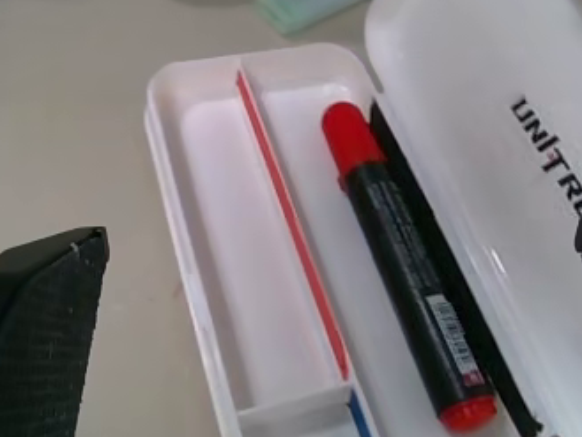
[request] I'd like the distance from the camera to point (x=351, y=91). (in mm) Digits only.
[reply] 272
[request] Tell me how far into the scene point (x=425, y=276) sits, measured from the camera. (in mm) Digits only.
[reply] 217
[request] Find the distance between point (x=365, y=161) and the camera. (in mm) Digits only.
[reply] 241
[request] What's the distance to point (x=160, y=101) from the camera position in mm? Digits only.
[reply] 260
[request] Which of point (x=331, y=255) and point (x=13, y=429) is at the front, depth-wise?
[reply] point (x=13, y=429)
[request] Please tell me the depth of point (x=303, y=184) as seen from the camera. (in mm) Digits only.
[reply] 249
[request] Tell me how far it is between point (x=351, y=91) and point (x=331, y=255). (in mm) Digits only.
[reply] 73
